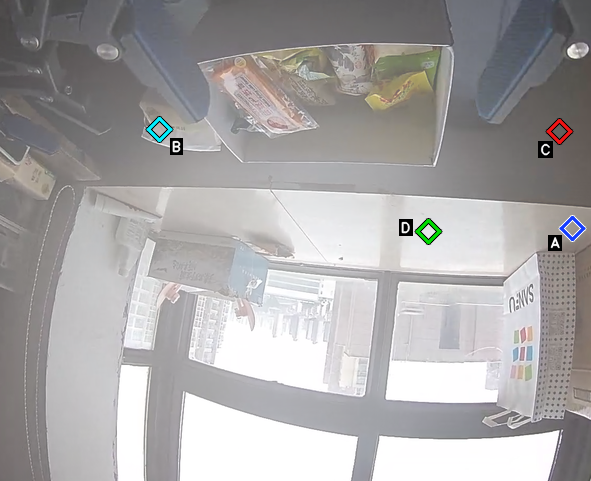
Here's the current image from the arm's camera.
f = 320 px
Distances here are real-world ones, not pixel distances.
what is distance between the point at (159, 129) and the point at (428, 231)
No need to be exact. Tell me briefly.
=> Roughly 527 millimeters in a straight line.
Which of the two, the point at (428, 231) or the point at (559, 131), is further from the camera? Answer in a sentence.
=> My answer is the point at (428, 231).
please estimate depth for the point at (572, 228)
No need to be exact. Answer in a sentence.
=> That's 446 millimeters.
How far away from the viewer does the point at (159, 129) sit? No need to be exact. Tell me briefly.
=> About 481 millimeters from the camera.
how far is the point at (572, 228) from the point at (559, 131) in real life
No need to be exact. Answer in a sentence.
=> They're about 188 millimeters apart.
